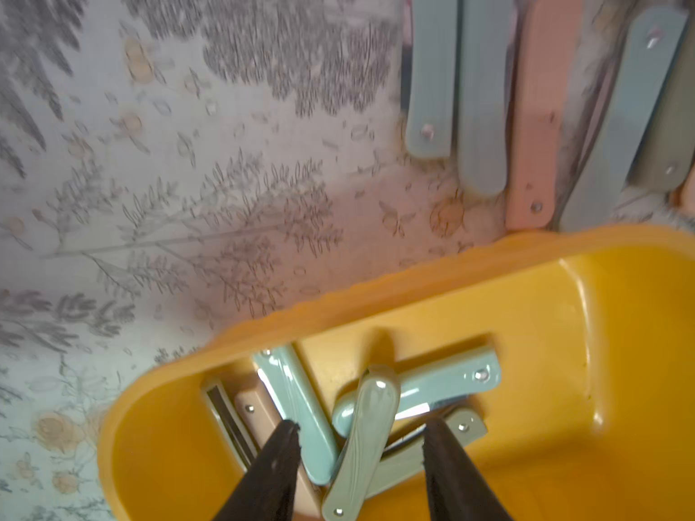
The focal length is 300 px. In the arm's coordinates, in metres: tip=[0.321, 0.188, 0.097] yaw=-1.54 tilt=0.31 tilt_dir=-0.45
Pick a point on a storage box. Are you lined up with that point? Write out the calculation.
Storage box: at (635, 328)
Going straight down, the gripper lands at: (341, 340)
Offset right in the picture ≈ 0.139 m
Offset up in the picture ≈ 0.015 m
Picture right, in the arm's axes = (cos(yaw), sin(yaw)) = (cos(-1.54), sin(-1.54)) = (0.031, -1.000)
Picture up, in the arm's axes = (-sin(yaw), cos(yaw)) = (1.000, 0.031)
Move = offset right · picture right + offset up · picture up = 0.139 · (0.031, -1.000) + 0.015 · (1.000, 0.031) = (0.019, -0.139) m
Target = tip + move = (0.321, 0.188) + (0.019, -0.139) = (0.340, 0.049) m
Length of the move = √(0.019² + (-0.139)²) = 0.140 m
Lined up (within 0.02 m)? 0.140 ≥ 0.02, so no
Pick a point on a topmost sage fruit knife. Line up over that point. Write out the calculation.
Topmost sage fruit knife: at (360, 450)
Going straight down, the gripper lands at: (341, 340)
Offset right in the picture ≈ 0.009 m
Offset up in the picture ≈ -0.056 m
Picture right, in the arm's axes = (cos(yaw), sin(yaw)) = (cos(-1.54), sin(-1.54)) = (0.031, -1.000)
Picture up, in the arm's axes = (-sin(yaw), cos(yaw)) = (1.000, 0.031)
Move = offset right · picture right + offset up · picture up = 0.009 · (0.031, -1.000) + (-0.056) · (1.000, 0.031) = (-0.056, -0.011) m
Target = tip + move = (0.321, 0.188) + (-0.056, -0.011) = (0.265, 0.177) m
Length of the move = √((-0.056)² + (-0.011)²) = 0.057 m
Already lined up (within 0.02 m)? 0.057 ≥ 0.02, so no
